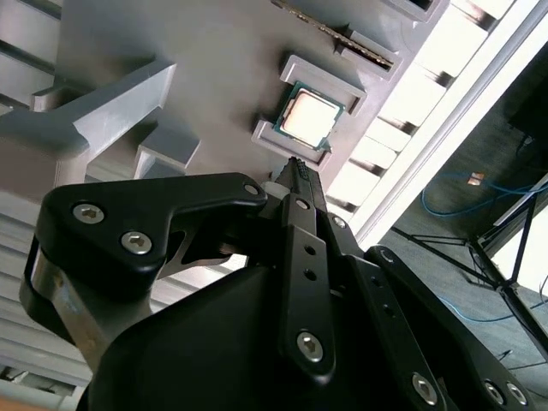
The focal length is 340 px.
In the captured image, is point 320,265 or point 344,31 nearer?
point 320,265

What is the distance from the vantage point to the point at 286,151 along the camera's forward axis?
0.813 feet

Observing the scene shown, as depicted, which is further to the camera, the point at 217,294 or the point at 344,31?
the point at 344,31

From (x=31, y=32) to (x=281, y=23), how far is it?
172 mm

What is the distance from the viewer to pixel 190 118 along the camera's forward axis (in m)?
0.250

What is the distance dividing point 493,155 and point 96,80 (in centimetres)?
127.6

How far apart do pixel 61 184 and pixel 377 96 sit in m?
0.199

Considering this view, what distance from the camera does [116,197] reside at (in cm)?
8.5

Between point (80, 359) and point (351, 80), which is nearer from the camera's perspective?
point (351, 80)

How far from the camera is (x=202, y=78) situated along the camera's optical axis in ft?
0.769

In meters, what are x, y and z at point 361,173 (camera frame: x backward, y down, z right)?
(-0.275, -0.024, 0.072)

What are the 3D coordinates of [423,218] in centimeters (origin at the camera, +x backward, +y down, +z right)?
(-131.5, 6.2, 58.5)

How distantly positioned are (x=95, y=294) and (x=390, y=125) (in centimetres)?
23.3

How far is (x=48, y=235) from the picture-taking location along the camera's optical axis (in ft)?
0.238

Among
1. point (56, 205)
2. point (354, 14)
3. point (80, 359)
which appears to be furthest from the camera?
point (80, 359)

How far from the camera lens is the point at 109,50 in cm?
22.7

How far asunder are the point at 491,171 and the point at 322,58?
1.217 meters

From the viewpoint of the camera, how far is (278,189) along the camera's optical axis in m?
0.142

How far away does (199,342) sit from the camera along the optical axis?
6.4cm

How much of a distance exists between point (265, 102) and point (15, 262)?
0.308 meters

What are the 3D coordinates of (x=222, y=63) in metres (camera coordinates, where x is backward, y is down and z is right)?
(-0.229, -0.094, -0.034)

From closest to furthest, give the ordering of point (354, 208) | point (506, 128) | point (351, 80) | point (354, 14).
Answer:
1. point (354, 14)
2. point (351, 80)
3. point (354, 208)
4. point (506, 128)

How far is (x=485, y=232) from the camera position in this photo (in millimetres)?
1146
